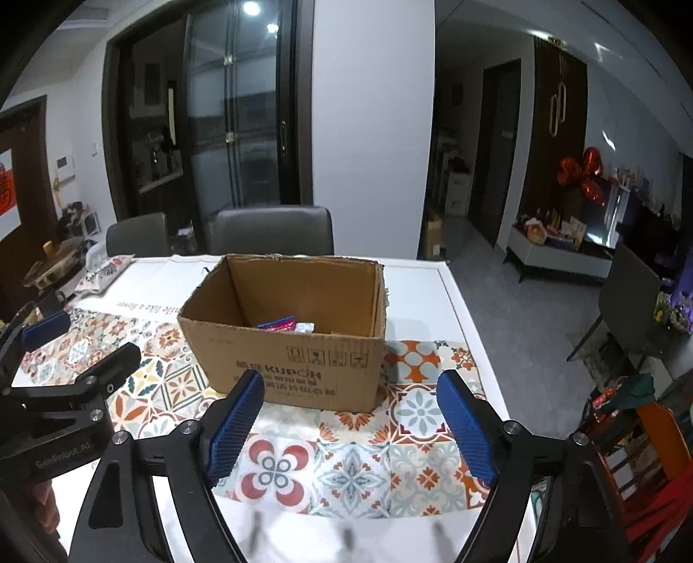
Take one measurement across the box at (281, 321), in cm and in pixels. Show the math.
True size ~ 19.9 cm
Edges: (274, 402), (288, 256)
Apparent size = sqrt((288 - 274)**2 + (402 - 256)**2) = 147 px
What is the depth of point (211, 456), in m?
0.064
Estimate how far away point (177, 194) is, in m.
2.058
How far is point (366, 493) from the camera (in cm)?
24.3
